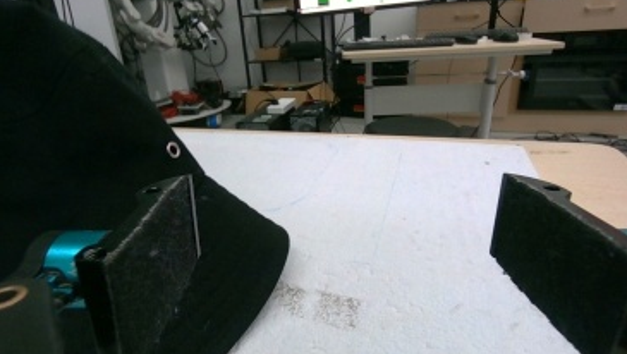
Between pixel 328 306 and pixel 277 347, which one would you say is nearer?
pixel 277 347

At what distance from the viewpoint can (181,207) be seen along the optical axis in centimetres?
9.3

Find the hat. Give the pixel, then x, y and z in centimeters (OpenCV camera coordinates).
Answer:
[36, 129], at (-13.2, -2.3, 17.5)

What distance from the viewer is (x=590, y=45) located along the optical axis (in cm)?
220.8

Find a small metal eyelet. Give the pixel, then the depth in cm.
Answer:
(172,150), 19.4 cm

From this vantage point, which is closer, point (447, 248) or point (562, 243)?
point (562, 243)

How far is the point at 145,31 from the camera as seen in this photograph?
268.9 cm

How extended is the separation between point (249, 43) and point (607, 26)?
264.1 cm

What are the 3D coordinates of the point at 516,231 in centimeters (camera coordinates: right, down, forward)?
(5.1, 1.4, 9.4)

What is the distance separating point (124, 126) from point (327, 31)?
3.357 metres

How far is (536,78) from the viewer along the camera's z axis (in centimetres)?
236.7

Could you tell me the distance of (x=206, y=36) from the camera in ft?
10.059

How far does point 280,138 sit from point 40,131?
331 mm

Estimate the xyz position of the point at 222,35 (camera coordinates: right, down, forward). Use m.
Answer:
(-0.851, -1.324, 3.471)

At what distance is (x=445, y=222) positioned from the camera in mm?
277

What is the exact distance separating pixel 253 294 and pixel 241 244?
2.7 cm

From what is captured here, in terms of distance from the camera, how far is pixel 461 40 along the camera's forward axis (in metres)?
1.560

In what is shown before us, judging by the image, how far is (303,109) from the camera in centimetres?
196.2

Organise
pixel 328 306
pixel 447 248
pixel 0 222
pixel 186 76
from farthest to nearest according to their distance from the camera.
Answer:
1. pixel 186 76
2. pixel 447 248
3. pixel 328 306
4. pixel 0 222
